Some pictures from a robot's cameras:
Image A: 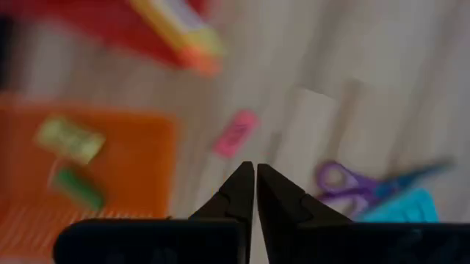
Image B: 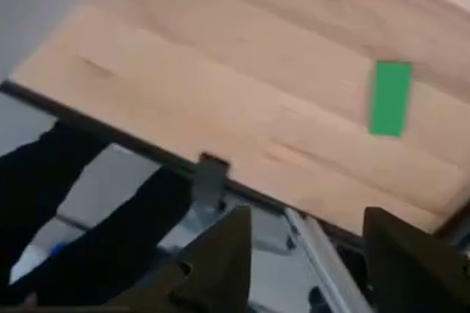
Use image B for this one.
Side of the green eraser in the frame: right.
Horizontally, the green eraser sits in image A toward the left.
